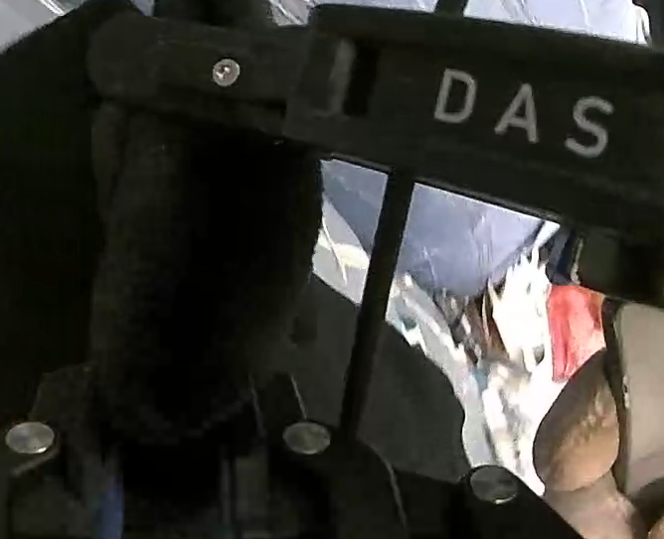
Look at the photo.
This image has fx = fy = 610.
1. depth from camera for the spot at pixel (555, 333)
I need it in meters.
Approximately 0.931 meters
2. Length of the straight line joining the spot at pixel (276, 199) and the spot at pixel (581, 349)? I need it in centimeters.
Approximately 91.4 centimeters
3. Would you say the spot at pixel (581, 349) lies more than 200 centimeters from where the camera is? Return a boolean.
False
